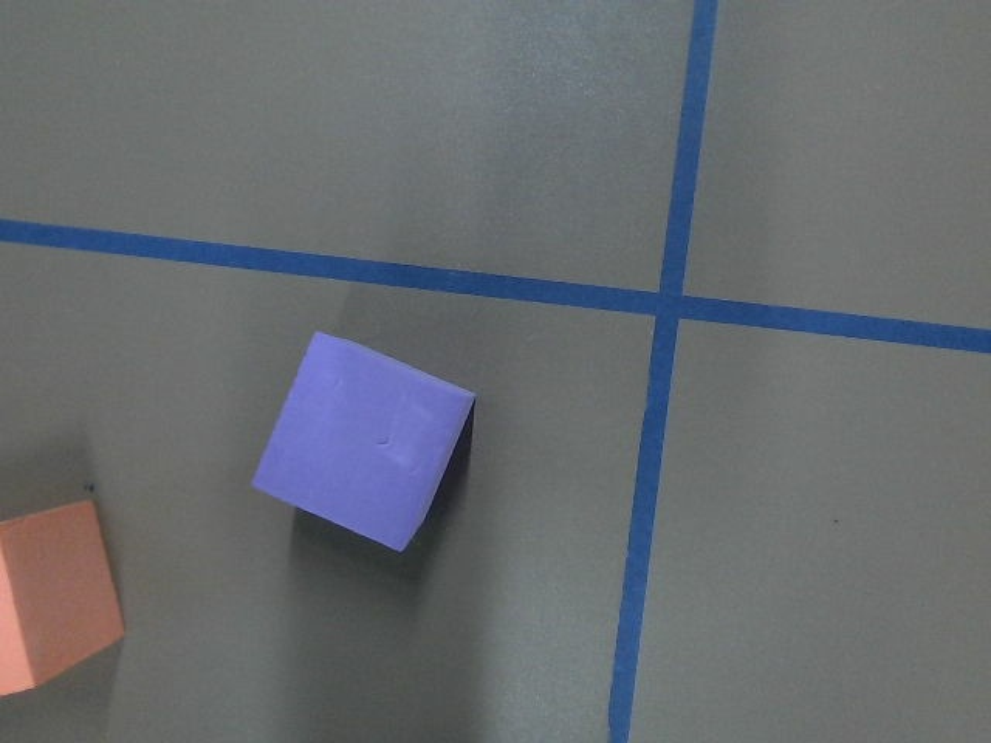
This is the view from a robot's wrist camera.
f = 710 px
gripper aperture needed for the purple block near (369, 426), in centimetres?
6.2 cm
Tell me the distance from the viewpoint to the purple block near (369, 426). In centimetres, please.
25.7 cm
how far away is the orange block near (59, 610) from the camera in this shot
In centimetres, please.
28.5 cm
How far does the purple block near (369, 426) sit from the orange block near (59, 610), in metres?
0.153 m
